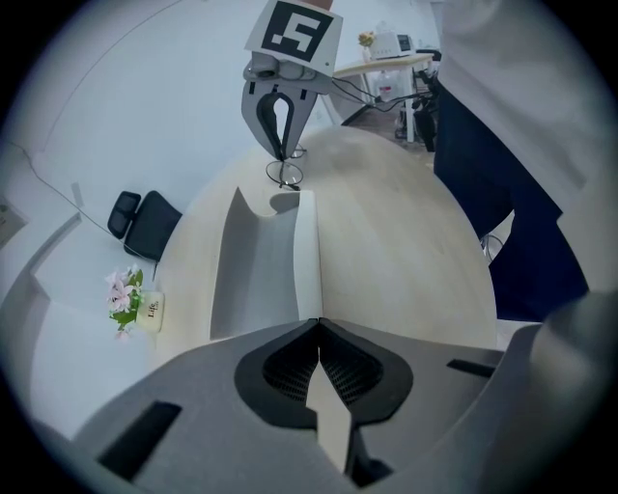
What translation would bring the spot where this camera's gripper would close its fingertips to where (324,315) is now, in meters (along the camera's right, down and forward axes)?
(0.003, 0.010, 0.014)

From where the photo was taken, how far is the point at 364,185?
15.7 centimetres

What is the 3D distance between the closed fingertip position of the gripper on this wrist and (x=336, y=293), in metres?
0.022

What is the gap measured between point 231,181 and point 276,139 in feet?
0.906

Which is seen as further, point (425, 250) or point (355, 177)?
point (355, 177)

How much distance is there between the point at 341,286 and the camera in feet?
0.405

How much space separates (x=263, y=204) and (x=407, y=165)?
8.65 inches

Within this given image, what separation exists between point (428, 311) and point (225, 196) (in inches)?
17.66

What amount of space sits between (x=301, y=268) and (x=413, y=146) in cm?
177.6

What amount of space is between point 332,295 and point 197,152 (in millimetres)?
1408

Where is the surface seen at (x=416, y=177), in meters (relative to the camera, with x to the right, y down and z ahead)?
(0.114, -0.076, 0.131)

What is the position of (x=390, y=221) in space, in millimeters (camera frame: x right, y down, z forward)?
(74, -24, 127)

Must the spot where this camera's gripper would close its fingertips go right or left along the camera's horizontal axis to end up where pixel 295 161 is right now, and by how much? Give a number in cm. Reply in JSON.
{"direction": "left", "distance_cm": 3.8}

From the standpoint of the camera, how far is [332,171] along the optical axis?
0.192 meters

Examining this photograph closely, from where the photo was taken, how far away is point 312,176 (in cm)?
20.7

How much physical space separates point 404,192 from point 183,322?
421 mm

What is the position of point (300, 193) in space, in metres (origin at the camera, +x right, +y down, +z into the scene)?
(-0.015, -0.068, 0.180)

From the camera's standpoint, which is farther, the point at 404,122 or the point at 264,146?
the point at 404,122

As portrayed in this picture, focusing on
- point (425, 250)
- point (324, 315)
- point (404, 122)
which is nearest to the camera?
point (425, 250)

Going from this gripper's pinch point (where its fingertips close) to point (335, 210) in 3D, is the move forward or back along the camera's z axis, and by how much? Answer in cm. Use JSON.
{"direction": "forward", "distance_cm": 5.1}

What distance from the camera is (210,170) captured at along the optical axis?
0.985 m

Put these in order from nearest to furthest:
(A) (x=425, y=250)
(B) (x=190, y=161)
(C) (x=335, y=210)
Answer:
(A) (x=425, y=250) → (C) (x=335, y=210) → (B) (x=190, y=161)

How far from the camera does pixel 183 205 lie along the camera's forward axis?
3.159 ft

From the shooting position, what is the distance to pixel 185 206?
98.0 centimetres

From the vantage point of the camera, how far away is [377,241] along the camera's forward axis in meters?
0.125

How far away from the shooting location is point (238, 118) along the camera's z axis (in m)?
0.902
